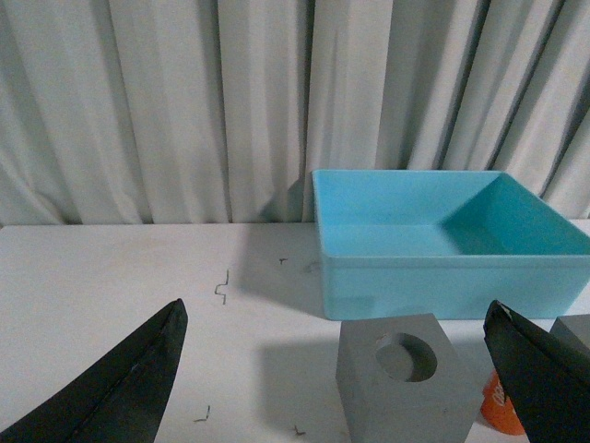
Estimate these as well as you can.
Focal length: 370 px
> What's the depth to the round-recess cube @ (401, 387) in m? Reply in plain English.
0.277 metres, roughly.
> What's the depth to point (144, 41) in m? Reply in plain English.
0.462 metres, roughly.
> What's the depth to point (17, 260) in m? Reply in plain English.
0.542 metres, roughly.
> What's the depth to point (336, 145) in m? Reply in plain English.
0.557 metres, roughly.
